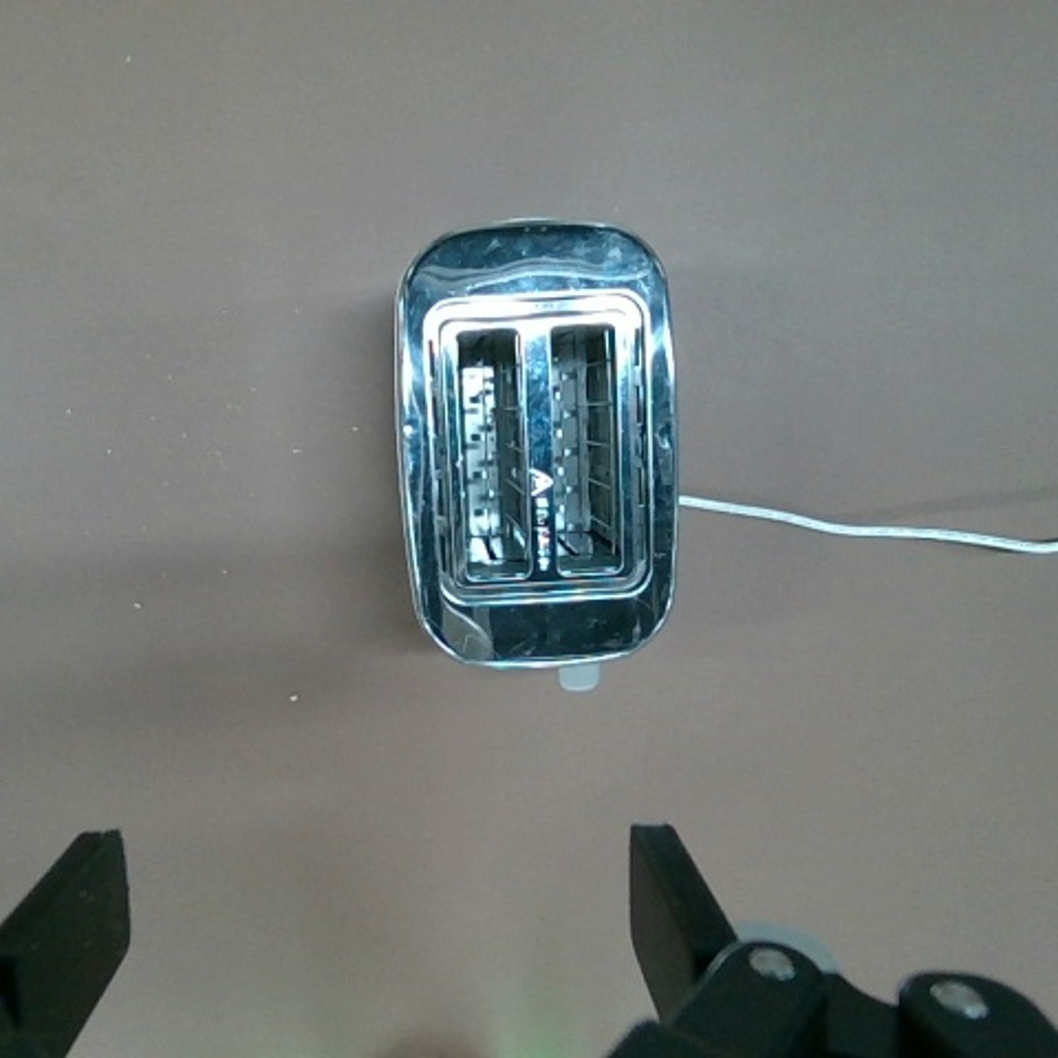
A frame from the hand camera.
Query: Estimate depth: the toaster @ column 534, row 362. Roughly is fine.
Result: It's 46 cm away.
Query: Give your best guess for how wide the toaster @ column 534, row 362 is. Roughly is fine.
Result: About 15 cm.
